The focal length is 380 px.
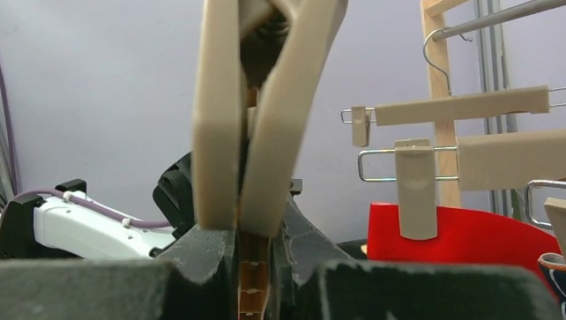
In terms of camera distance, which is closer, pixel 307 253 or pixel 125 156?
pixel 307 253

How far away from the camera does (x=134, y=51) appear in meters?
0.743

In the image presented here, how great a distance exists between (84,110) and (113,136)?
79 millimetres

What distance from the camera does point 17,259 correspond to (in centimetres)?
44.1

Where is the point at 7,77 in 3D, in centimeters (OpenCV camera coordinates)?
(-56.7, -17.0, 74.1)

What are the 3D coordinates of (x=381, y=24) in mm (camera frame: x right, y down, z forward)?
(194, -270, 758)

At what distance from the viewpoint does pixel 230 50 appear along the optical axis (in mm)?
77

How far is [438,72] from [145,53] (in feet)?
1.807

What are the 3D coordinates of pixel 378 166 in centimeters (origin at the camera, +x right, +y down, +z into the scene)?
(20.0, 1.2, 81.7)

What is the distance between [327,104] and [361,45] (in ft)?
0.442

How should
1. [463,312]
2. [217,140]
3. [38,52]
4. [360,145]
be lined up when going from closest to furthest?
[463,312]
[217,140]
[360,145]
[38,52]

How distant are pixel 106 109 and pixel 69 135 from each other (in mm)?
98

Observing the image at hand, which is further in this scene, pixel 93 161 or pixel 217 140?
pixel 93 161

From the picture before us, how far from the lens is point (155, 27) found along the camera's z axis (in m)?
0.736

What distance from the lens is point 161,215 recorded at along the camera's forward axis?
0.808 meters

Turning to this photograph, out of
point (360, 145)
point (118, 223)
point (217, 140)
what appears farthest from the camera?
point (360, 145)

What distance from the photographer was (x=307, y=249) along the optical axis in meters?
0.083

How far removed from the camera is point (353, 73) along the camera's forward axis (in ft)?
2.541

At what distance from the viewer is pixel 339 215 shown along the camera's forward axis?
0.837 m

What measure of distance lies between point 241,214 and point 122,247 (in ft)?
1.182

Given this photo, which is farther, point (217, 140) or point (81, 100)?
point (81, 100)

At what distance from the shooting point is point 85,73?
74.7cm
